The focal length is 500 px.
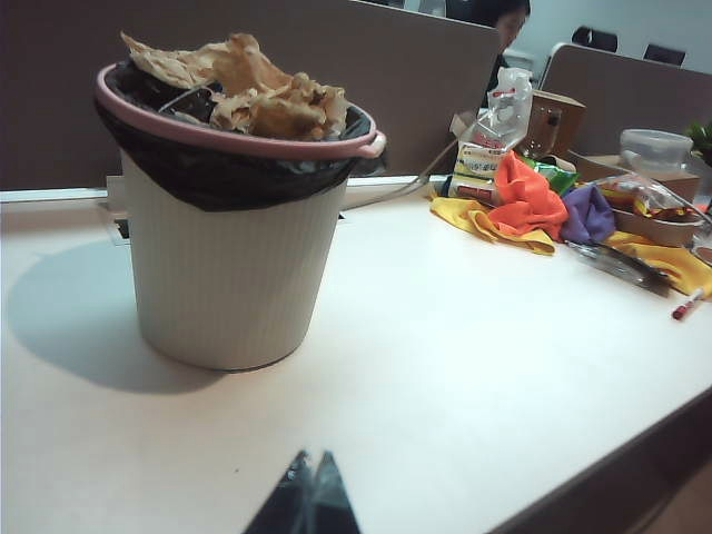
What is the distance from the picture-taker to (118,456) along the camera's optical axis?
41.7 cm

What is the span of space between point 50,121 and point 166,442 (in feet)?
1.66

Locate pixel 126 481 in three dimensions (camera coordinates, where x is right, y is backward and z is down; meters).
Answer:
(-0.188, -0.400, 0.168)

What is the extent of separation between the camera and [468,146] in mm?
1068

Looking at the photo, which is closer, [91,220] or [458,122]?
[91,220]

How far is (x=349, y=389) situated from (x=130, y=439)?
0.21 meters

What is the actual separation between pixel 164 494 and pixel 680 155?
4.474 feet

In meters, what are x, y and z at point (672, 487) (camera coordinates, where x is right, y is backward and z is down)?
(0.714, -1.176, 0.511)

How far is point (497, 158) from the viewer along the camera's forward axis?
3.404 ft

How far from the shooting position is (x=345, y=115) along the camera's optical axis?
0.51 meters

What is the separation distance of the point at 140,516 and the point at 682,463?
1.34 m

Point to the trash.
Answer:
[249,89]

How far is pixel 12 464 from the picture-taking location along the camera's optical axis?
0.39 meters

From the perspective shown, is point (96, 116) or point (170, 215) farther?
point (96, 116)

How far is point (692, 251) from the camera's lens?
3.307 feet

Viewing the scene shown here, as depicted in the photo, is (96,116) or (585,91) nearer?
(96,116)

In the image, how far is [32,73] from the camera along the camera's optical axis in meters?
0.66

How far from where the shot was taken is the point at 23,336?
0.51 meters
